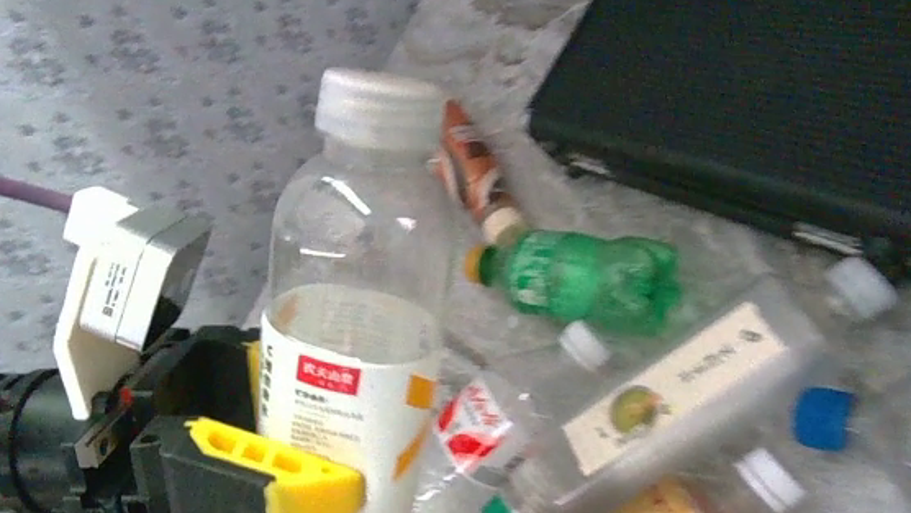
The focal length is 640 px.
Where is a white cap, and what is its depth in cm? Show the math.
Location: (379, 105)
Edge pixels: (319, 101), (439, 123)
Size in pixels = sqrt((439 - 319)^2 + (123 - 101)^2) = 122 px
Real size: about 3.8 cm
Depth = focal length * real size / size in pixels = 640 * 3.8 / 122 = 19.9 cm
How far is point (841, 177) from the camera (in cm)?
31.5
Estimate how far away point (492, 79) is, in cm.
61.4
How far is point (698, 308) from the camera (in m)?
0.407
